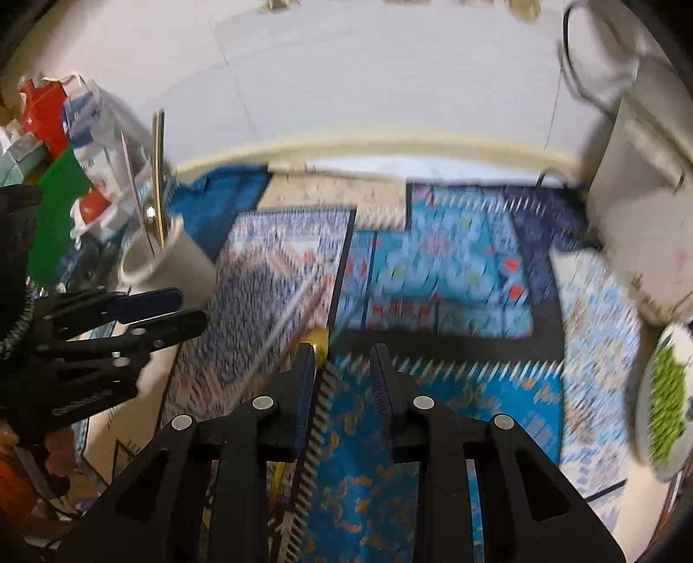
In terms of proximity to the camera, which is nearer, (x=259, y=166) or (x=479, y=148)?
(x=479, y=148)

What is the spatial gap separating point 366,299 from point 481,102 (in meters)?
0.295

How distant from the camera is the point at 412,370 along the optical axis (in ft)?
0.692

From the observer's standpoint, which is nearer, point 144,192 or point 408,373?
point 408,373

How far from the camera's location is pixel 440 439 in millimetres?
61

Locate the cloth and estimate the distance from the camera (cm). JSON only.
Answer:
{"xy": [455, 269], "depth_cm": 25.1}

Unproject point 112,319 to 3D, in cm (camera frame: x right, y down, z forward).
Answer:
(-14.4, 2.1, 12.4)

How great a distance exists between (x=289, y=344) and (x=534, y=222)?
0.311 meters

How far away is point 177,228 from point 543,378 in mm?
378

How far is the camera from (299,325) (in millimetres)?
253

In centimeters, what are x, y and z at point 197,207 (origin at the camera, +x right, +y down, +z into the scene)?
(-24.5, -13.7, 40.3)

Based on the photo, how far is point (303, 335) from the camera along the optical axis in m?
0.248

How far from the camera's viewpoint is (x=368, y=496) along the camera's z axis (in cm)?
16.4

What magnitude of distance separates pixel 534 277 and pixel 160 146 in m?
0.420

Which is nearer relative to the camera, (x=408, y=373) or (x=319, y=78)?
(x=408, y=373)

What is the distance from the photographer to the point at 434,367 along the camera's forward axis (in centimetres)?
20.8

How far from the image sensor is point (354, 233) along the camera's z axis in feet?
0.984

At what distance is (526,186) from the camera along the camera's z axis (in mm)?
283

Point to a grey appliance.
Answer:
(640,195)
